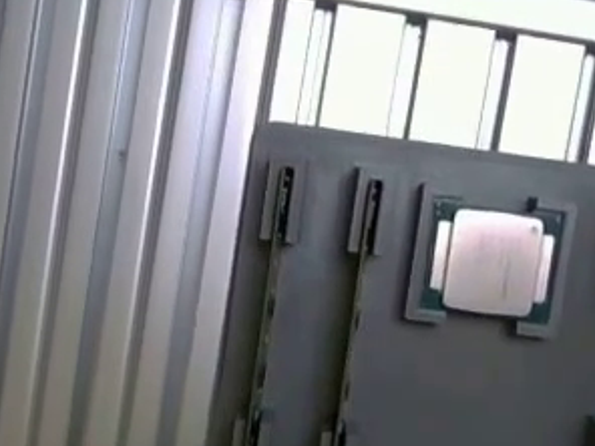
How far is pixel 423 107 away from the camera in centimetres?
34.5

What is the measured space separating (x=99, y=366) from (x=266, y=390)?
2.94 inches

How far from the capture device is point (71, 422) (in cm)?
34.6

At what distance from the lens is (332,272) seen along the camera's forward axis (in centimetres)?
34.0

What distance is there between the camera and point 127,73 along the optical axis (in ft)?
1.149

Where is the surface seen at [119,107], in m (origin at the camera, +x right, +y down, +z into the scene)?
(-0.078, -0.051, 0.350)

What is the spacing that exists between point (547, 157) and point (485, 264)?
55 mm

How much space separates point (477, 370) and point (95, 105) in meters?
0.201

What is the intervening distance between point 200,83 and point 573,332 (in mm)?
194

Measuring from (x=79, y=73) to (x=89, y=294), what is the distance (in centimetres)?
9.7

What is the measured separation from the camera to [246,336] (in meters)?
0.345

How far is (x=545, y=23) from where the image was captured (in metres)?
0.345

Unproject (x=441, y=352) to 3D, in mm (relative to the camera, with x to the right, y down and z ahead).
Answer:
(62, 56, 339)

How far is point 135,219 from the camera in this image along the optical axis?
345 mm

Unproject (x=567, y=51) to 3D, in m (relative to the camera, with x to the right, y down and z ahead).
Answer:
(0.117, -0.074, 0.346)

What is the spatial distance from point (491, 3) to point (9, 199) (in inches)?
8.90

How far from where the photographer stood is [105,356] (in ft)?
1.136

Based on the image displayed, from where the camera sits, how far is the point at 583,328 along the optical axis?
34.0 centimetres
